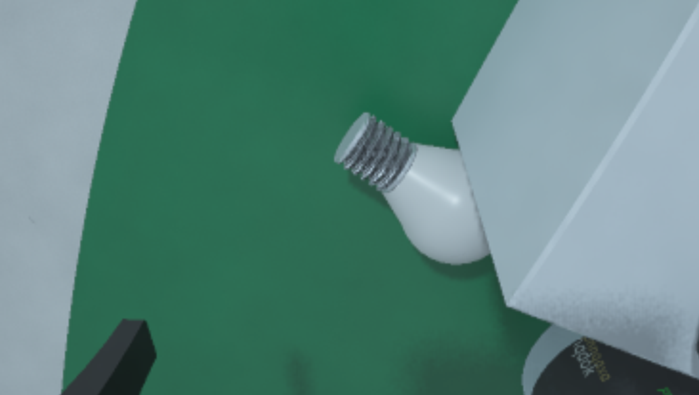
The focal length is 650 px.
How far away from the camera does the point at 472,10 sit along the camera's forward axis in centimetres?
17.7

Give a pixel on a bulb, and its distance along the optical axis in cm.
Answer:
(419, 189), 17.2 cm

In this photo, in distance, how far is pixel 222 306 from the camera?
0.224 metres

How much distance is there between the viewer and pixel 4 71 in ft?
0.629

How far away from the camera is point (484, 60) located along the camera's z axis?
0.183m

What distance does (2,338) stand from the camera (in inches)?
9.47

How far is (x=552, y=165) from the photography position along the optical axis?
11.0 centimetres

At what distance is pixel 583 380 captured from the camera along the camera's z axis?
191mm

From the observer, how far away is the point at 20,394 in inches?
10.00

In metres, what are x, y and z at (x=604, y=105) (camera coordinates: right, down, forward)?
(0.041, -0.015, 0.100)
